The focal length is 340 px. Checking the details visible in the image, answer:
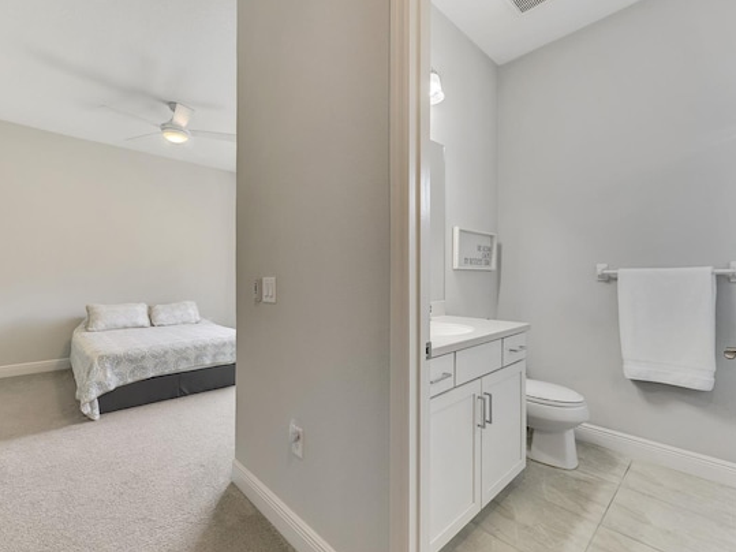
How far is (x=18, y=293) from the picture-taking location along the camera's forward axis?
342 centimetres

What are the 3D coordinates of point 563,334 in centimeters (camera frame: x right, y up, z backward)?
(139, -42, -253)

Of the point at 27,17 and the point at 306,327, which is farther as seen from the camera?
the point at 27,17

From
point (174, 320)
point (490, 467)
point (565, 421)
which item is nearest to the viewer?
point (490, 467)

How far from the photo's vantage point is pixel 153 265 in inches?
172

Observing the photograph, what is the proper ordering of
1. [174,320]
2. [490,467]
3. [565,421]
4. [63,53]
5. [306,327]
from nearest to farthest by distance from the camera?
[306,327] < [490,467] < [565,421] < [63,53] < [174,320]

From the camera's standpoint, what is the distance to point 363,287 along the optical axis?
1082 millimetres

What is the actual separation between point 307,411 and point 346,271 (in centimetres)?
58

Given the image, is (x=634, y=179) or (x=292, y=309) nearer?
(x=292, y=309)

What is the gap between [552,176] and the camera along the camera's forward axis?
2575 mm

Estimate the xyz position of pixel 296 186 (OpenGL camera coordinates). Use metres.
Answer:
(-0.29, 0.36, -1.34)

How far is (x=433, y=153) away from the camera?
213 centimetres

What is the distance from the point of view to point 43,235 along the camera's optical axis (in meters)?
3.54

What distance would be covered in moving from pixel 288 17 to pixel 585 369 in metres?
2.71

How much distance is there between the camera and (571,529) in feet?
5.07

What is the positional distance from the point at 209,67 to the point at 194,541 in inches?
118

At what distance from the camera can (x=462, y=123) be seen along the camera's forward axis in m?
2.46

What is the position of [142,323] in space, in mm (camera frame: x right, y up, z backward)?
(-2698, -562, -3862)

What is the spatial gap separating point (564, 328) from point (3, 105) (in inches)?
208

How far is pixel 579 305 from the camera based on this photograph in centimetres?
246

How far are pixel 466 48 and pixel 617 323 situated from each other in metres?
2.15

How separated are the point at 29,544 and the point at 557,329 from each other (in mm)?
3096

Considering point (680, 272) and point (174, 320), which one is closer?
point (680, 272)
